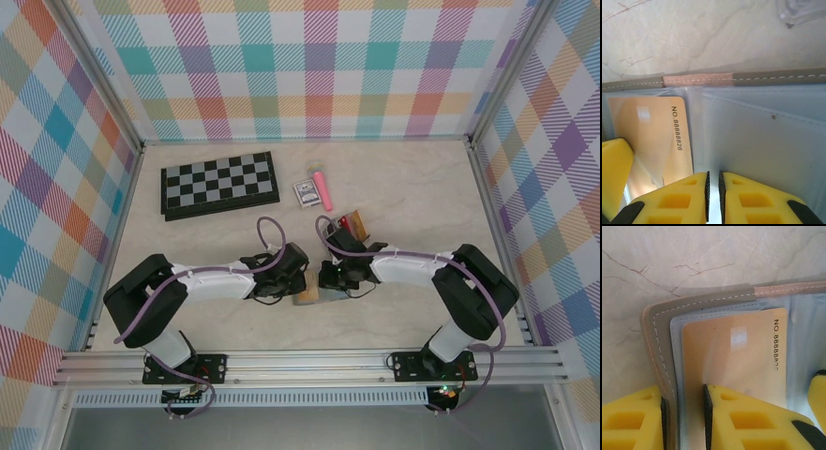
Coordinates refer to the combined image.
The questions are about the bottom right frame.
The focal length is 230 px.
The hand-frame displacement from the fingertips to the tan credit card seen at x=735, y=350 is 21 mm to the right, 12 mm up and 15 mm forward.
